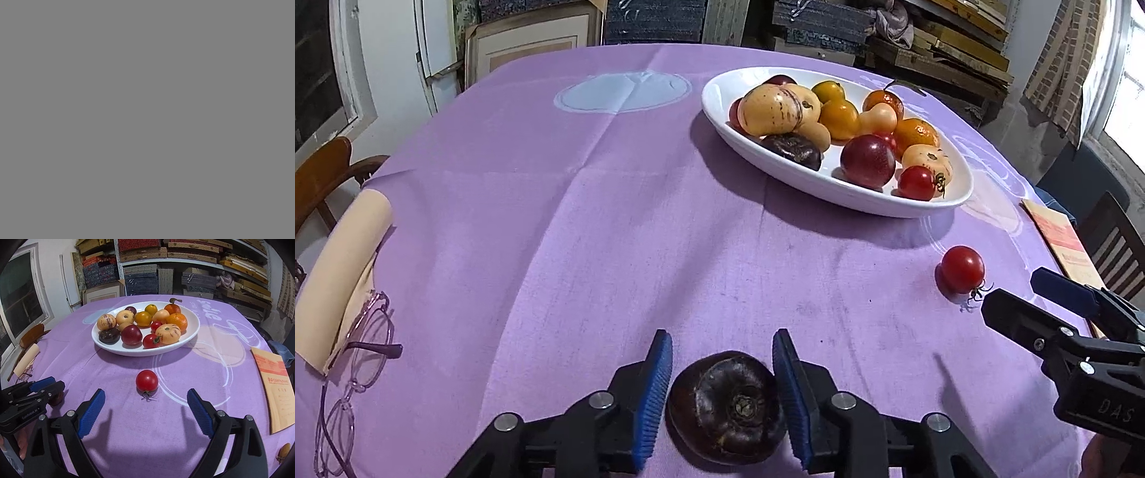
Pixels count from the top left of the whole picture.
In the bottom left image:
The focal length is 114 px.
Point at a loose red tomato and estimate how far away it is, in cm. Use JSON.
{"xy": [147, 380], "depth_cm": 14.4}
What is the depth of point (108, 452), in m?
0.099
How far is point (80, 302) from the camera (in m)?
1.295
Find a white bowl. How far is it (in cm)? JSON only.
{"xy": [193, 331], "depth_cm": 20.6}
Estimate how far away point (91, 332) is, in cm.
31.1
